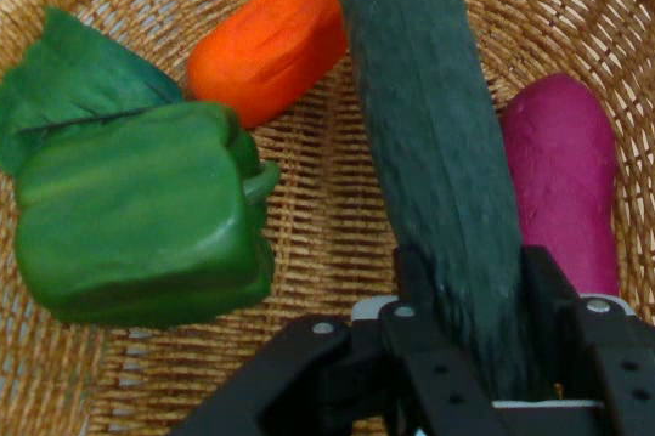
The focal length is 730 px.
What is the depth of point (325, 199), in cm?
29.9
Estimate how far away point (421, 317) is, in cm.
14.7
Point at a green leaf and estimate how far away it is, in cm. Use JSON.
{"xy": [67, 84], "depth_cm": 27.2}
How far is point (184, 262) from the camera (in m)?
0.234
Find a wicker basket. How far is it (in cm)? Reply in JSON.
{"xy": [329, 243], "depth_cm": 29.0}
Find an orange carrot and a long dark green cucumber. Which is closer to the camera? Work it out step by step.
Orange carrot: pixel (274, 41), depth: about 28.1 cm
Long dark green cucumber: pixel (419, 120), depth: about 18.8 cm
Comparison: 18.8 < 28.1
Closer to the camera: long dark green cucumber
